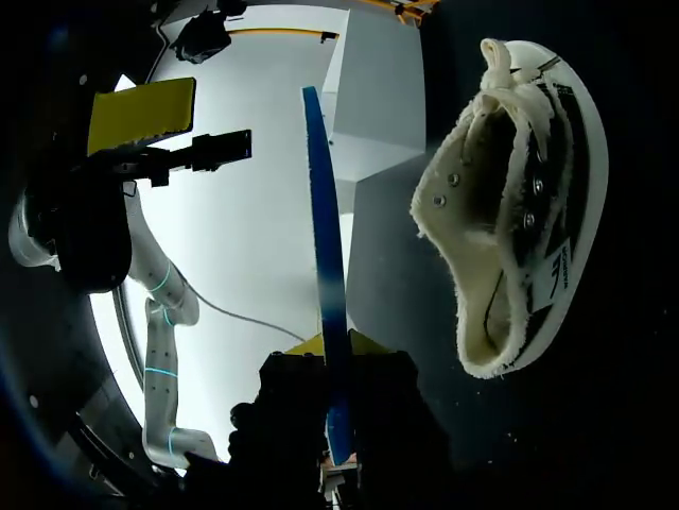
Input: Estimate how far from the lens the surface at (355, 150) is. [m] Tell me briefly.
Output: Around 0.33 metres.
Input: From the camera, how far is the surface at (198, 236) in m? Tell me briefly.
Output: Close to 1.37 metres.
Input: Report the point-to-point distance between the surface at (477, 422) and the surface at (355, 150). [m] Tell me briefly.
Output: Roughly 0.40 metres in a straight line.
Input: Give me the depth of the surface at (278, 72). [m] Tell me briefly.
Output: Looks like 1.21 metres.
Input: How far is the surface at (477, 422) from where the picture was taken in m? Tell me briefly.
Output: Roughly 0.14 metres.
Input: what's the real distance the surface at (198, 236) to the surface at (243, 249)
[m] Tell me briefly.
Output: About 0.36 metres, straight-line.
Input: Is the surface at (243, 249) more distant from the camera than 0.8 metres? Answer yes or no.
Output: Yes
